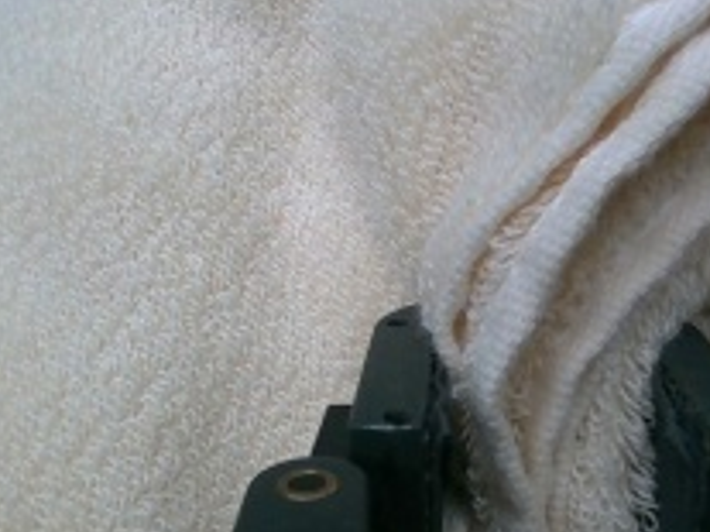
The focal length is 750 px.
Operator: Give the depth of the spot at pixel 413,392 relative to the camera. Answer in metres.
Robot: 0.078 m
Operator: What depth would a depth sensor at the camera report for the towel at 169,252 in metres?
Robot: 0.104 m
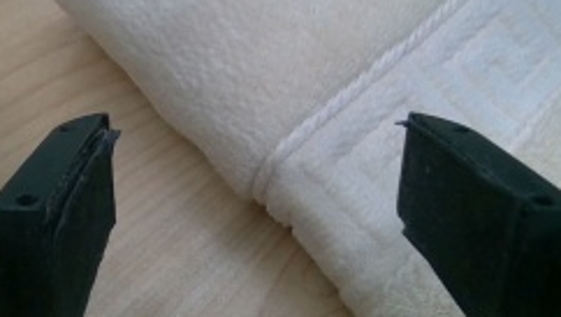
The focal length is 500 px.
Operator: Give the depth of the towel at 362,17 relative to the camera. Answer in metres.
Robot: 0.147 m
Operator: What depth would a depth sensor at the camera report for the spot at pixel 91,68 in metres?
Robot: 0.184 m
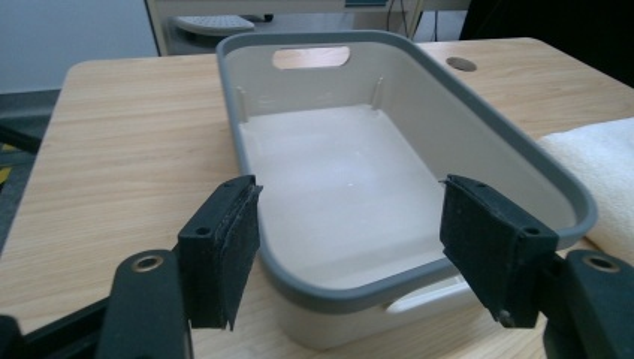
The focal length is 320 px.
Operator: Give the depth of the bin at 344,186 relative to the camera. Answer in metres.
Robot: 0.293 m
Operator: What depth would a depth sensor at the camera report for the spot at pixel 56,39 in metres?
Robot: 1.089 m
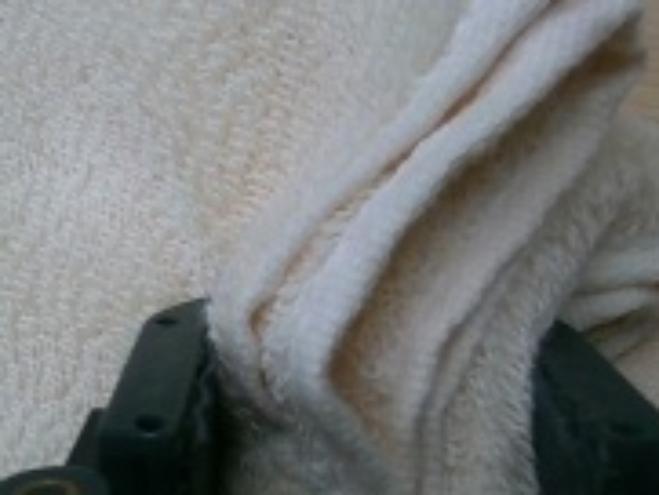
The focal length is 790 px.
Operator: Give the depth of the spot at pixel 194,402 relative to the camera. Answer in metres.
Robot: 0.072 m
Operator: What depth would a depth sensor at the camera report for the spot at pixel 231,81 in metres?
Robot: 0.085 m
